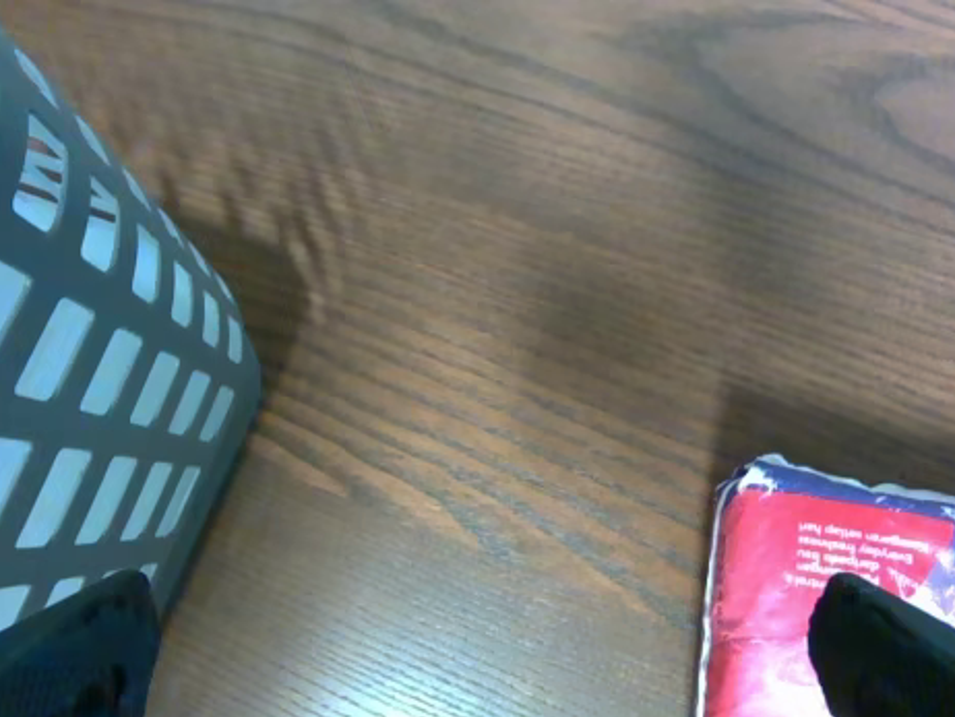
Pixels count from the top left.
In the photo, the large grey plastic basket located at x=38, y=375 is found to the left of the gripper.
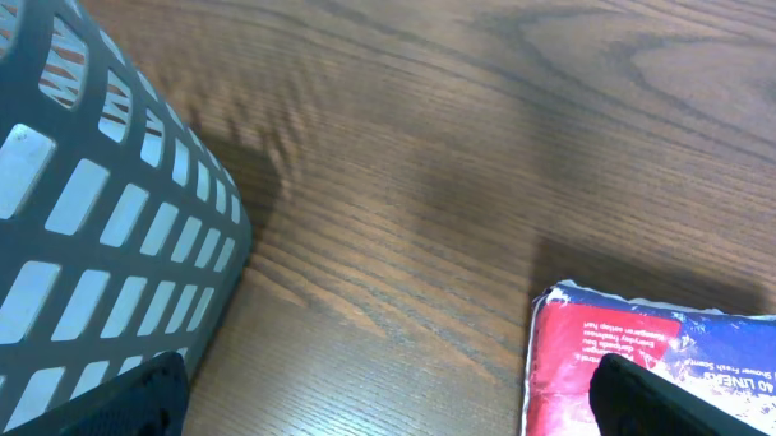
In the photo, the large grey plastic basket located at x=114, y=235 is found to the left of the gripper.
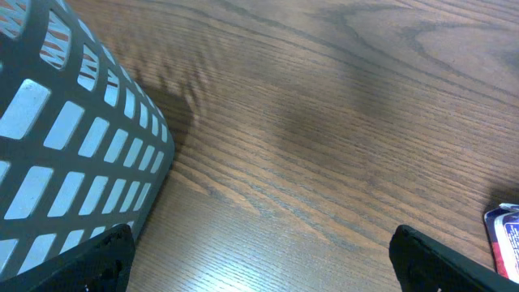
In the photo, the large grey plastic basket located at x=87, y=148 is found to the left of the gripper.
